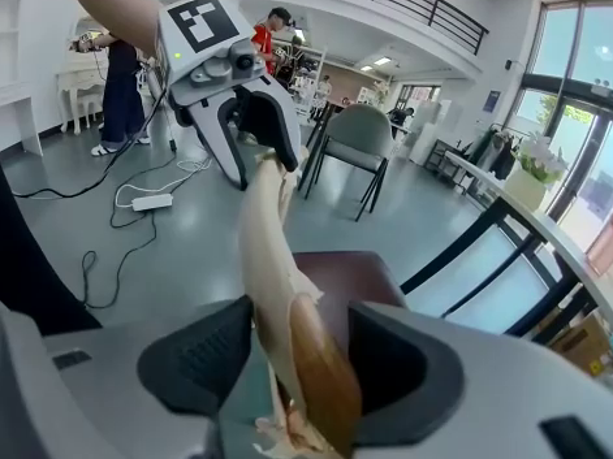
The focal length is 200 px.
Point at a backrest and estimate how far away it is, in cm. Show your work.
Pixel: (362, 126)
Endpoints: (355, 149), (372, 106)
Apparent size = sqrt((372 - 355)^2 + (149 - 106)^2) = 46 px
True size: about 28.3 cm
Depth = focal length * true size / apparent size = 200 * 28.3 / 46 = 123.0 cm
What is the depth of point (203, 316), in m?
0.069
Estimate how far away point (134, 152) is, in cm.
148.2
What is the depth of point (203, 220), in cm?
110.6
